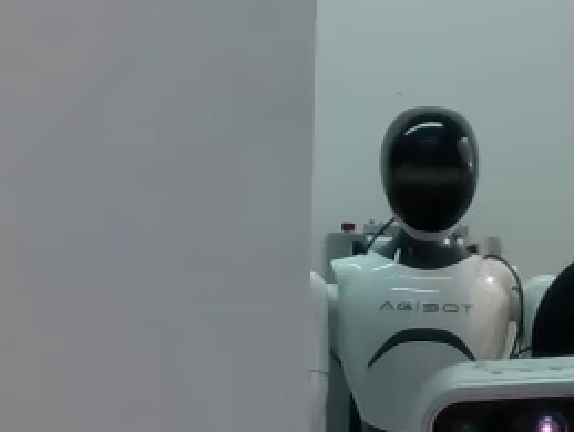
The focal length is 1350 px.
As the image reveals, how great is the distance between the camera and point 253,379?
0.662 m

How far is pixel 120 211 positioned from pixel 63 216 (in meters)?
0.028

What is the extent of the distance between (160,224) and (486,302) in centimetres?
157.9

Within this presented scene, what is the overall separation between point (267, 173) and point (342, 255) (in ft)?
5.980

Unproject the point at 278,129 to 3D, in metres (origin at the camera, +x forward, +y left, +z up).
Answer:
(0.677, 0.004, 0.044)

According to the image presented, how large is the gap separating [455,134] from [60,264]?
1.490 m

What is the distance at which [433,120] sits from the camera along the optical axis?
6.911 feet

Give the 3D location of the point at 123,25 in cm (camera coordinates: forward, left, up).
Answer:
(67.6, 8.3, 9.6)

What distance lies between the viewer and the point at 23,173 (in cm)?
66.5

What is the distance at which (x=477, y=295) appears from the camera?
2183 millimetres

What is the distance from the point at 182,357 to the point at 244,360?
3.0cm

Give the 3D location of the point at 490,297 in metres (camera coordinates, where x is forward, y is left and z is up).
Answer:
(2.196, -0.330, -0.133)

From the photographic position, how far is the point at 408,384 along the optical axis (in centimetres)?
218.8

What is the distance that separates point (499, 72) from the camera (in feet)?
9.465

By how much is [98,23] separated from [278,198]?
126 mm

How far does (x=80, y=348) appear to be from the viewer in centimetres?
65.8

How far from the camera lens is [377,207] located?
276.8 cm

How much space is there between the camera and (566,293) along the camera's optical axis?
183.7 cm
